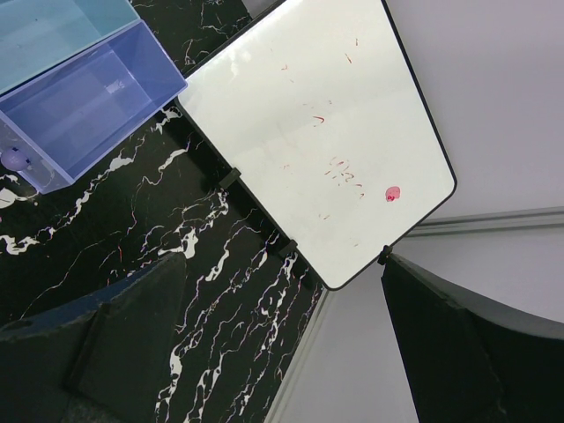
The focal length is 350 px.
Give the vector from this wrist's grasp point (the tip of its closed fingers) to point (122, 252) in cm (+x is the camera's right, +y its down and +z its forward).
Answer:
(-17.4, 2.1, 22.1)

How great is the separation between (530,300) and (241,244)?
42.5cm

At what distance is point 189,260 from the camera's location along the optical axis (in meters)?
0.430

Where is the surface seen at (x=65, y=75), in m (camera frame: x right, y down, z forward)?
(-0.218, -0.139, 0.338)

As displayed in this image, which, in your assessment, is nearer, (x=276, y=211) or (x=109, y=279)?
(x=109, y=279)

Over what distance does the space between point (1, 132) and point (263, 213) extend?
0.335 m

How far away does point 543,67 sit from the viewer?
1.420 ft

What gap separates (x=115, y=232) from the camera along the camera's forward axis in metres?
0.367

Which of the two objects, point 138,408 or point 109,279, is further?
point 109,279

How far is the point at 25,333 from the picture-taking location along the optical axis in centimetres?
6.7

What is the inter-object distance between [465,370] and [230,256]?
414mm

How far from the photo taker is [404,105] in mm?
512

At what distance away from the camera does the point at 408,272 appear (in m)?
0.119

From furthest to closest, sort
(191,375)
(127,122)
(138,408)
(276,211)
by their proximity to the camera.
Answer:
1. (276,211)
2. (191,375)
3. (127,122)
4. (138,408)

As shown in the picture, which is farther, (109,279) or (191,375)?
(191,375)

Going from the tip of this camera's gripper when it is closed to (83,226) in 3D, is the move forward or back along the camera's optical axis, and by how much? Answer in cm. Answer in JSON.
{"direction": "forward", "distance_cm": 19.6}

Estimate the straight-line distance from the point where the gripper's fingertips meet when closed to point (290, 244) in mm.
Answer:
375

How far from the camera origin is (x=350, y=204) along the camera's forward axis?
546 millimetres

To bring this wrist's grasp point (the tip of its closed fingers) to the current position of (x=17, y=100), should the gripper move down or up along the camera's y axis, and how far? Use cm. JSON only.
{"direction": "up", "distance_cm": 11.7}

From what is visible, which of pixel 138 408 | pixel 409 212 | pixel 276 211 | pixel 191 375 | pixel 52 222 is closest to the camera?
pixel 138 408

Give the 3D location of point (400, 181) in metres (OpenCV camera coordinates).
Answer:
(0.188, -0.054, 0.563)

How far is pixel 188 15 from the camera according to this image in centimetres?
46.8

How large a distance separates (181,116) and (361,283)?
46.3cm

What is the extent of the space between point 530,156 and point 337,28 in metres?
0.352

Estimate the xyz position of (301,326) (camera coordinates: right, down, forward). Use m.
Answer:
(0.027, 0.184, 0.570)

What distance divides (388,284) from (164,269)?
88 millimetres

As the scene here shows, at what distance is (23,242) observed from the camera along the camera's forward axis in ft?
1.007
